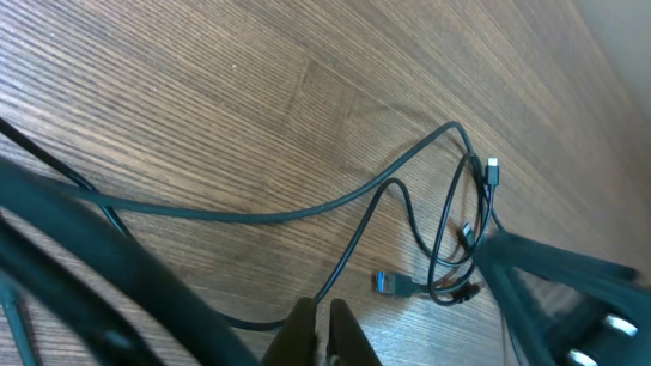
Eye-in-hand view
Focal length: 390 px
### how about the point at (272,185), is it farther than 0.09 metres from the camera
yes

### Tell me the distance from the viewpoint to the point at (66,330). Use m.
I'd estimate 0.15 metres.

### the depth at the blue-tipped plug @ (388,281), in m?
The camera is 0.25 metres from the blue-tipped plug @ (388,281).

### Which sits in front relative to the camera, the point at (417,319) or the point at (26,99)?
Should be the point at (26,99).

